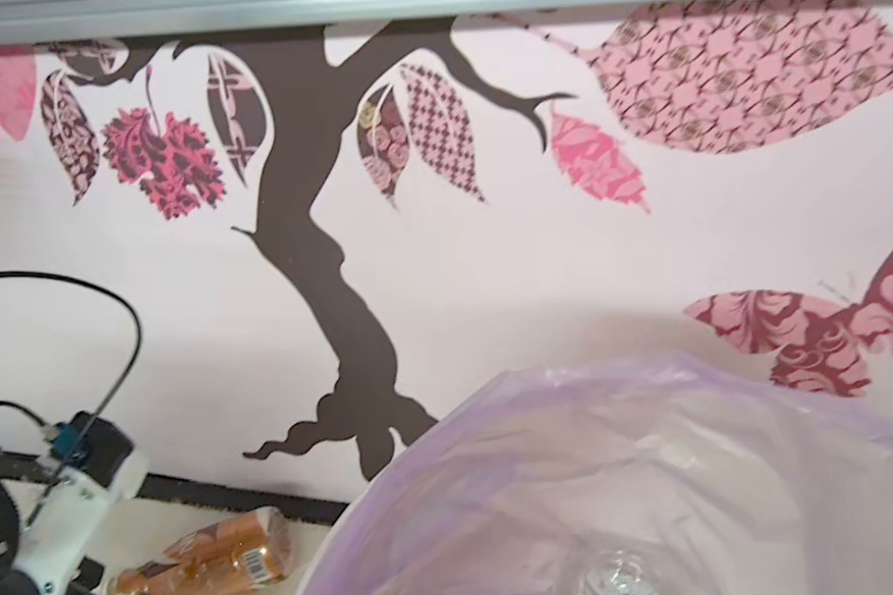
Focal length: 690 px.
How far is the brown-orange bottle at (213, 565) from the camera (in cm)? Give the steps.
Actual span: about 12.2 cm
Opposite edges: (143, 592), (289, 536)
Span in the image = sqrt((289 - 143)^2 + (592 - 536)^2) = 156 px
Depth = focal length * actual span / span in the image = 690 * 12.2 / 156 = 54.0 cm
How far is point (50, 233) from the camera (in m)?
0.53
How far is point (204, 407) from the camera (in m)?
0.63
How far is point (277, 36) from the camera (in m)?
0.39
